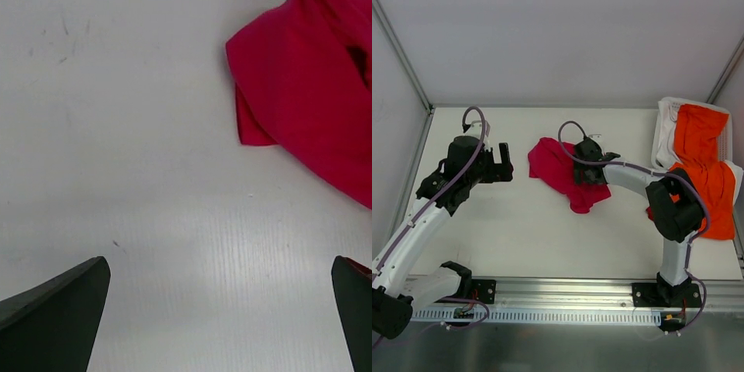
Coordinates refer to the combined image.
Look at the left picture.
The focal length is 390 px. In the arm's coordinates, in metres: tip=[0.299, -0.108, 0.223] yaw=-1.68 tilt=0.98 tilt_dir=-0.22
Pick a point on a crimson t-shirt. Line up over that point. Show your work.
Crimson t-shirt: pixel (358, 127)
Going straight down, the gripper lands at: (186, 259)
Error right in the image ≈ 0.155 m
Error up in the image ≈ 0.121 m
Image right, in the arm's axes = (cos(yaw), sin(yaw)) = (cos(-1.68), sin(-1.68)) = (-0.109, -0.994)
Image up, in the arm's axes = (-sin(yaw), cos(yaw)) = (0.994, -0.109)
Move = error right × image right + error up × image up = 0.155 × (-0.109, -0.994) + 0.121 × (0.994, -0.109) = (0.103, -0.167) m
New position = tip + move = (0.299, -0.108) + (0.103, -0.167) = (0.402, -0.275) m
Distance to move = √(0.103² + (-0.167)²) = 0.196 m
Lined up before moving (within 0.02 m)? 0.196 ≥ 0.02, so no
